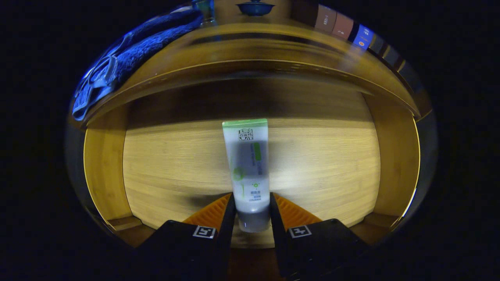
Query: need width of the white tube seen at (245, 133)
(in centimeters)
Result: around 3.3 cm
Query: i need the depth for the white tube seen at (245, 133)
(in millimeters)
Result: around 102 mm
